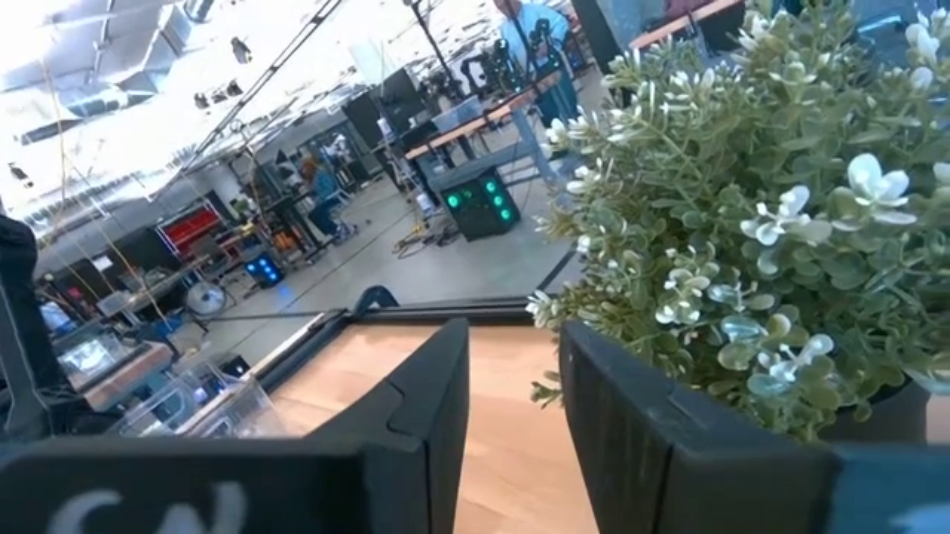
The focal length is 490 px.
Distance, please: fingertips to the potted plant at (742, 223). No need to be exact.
8 cm
